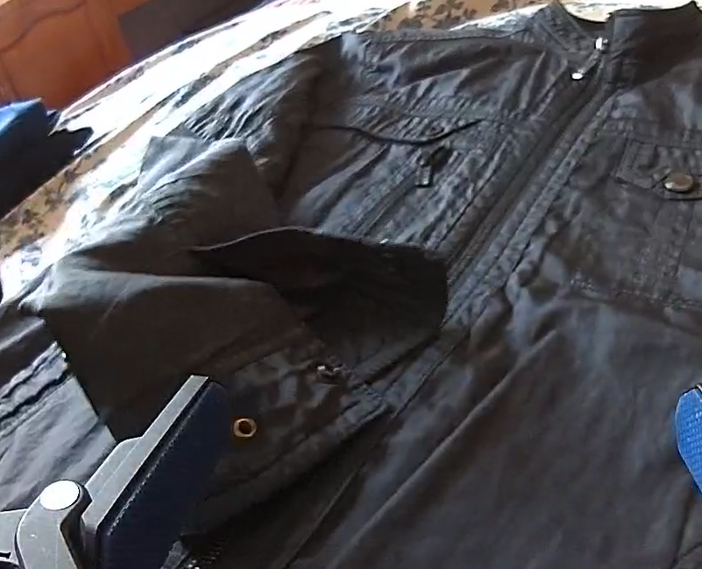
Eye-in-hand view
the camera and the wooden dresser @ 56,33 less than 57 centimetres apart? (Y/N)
N

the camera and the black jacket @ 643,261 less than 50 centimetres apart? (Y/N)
Y

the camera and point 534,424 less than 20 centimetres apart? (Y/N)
Y

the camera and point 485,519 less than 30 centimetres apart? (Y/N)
Y

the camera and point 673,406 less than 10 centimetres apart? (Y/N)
N

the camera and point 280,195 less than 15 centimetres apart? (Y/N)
N

